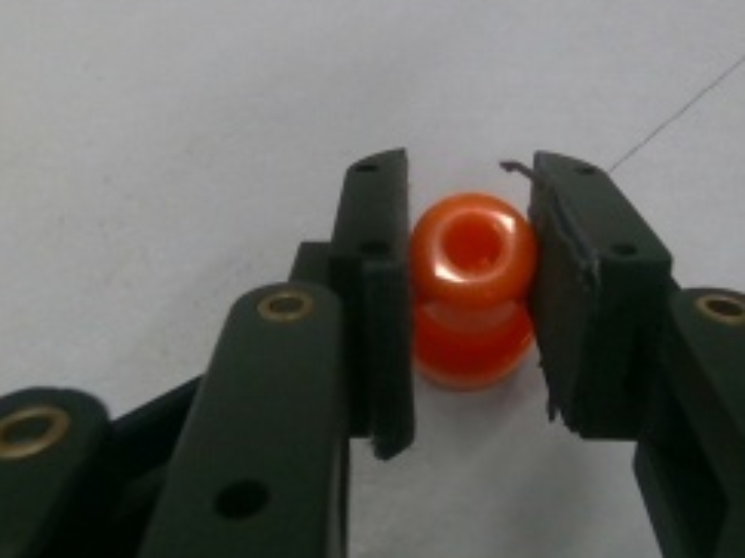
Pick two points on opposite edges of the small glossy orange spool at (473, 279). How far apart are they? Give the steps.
True size ~ 3.2 cm
Opposite edges: (473, 194), (473, 387)
Size in pixels = 387 - 194 = 193 px
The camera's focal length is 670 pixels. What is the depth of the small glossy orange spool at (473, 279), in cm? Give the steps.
Distance = focal length * true size / size in pixels = 670 * 3.2 / 193 = 11.1 cm
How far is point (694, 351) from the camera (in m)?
0.070
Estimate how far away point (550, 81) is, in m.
0.142
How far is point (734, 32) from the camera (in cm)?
14.4
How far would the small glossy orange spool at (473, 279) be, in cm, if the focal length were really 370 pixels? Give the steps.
Distance = focal length * true size / size in pixels = 370 * 3.2 / 193 = 6.1 cm
